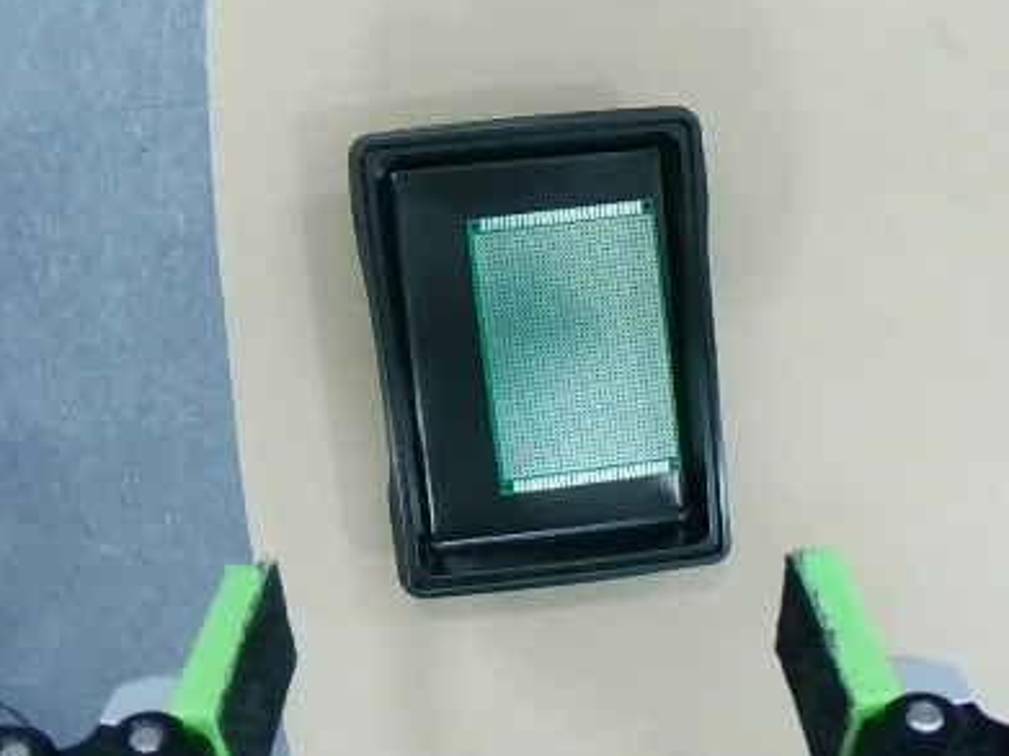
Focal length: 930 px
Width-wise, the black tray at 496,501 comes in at 133 mm.
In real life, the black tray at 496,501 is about 189 mm long.
